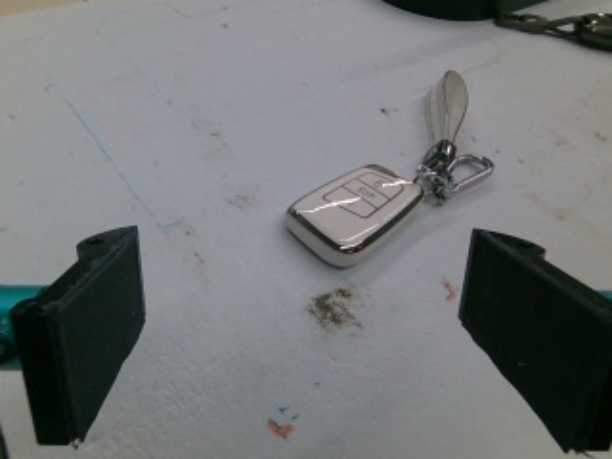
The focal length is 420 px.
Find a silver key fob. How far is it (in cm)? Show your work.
Location: (350, 215)
Edges: (332, 182), (384, 240)
Apparent size = √((384 − 332)² + (240 − 182)²) = 78 px
Physical size ≈ 3.9 cm
Distance = focal length × physical size / apparent size = 420 × 3.9 / 78 = 21.0 cm
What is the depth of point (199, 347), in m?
0.163
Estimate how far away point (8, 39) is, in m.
0.301
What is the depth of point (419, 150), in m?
0.253
